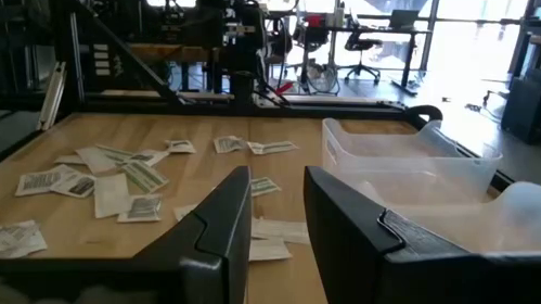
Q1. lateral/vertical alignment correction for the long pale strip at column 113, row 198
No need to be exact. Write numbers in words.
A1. left by one hundred eighty-four millimetres; down by one hundred eighty-three millimetres

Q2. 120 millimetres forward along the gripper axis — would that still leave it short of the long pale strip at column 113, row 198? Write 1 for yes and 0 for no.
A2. 1

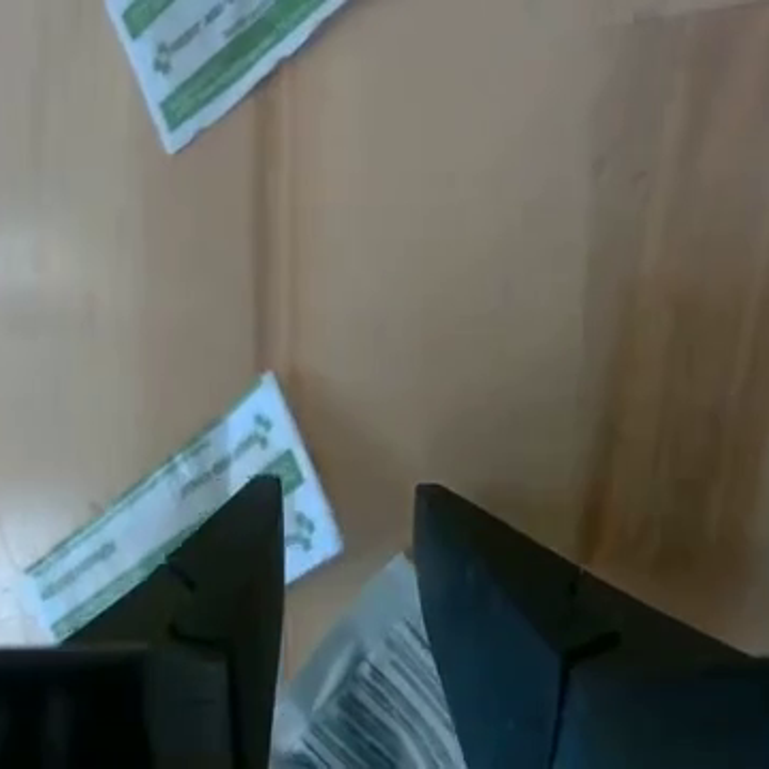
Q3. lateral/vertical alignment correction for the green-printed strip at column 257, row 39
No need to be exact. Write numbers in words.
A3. left by sixteen millimetres; up by seventy-four millimetres

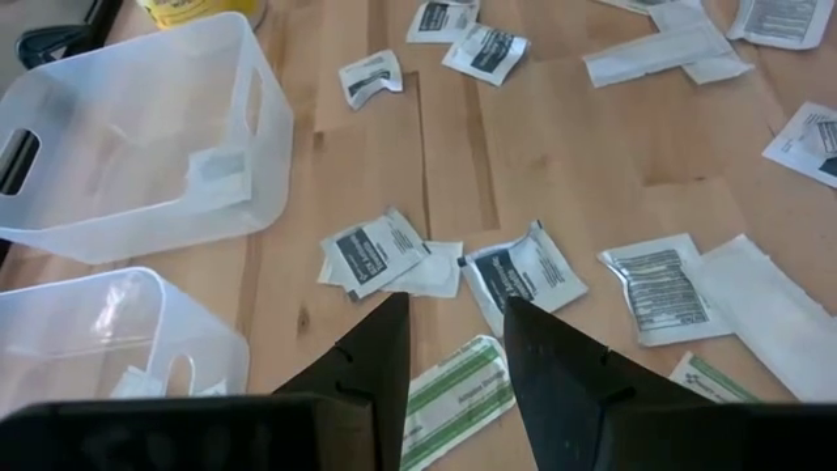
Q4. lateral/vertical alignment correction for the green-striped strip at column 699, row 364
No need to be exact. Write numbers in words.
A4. right by one hundred twenty-three millimetres; down by seventy millimetres

